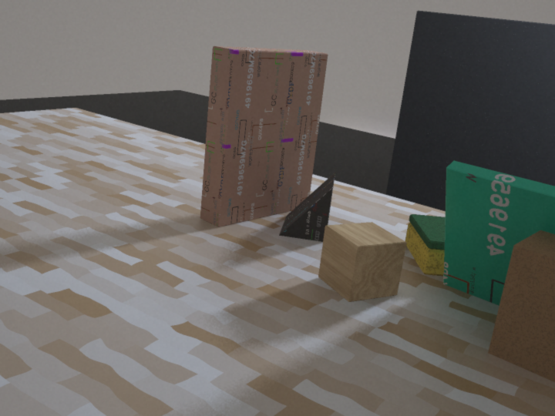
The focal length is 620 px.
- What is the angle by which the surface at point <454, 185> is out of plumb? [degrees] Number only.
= 20
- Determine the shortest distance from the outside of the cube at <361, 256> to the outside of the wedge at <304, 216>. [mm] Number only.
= 56
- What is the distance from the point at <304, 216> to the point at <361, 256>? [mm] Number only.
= 105
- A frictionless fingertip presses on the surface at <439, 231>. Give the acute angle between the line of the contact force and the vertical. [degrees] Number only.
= 0
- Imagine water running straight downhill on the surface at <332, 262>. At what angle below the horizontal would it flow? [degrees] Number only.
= 90
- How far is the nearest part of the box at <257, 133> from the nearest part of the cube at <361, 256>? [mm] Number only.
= 105
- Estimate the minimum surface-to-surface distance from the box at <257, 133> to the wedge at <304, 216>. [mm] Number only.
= 6
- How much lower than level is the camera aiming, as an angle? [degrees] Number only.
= 18
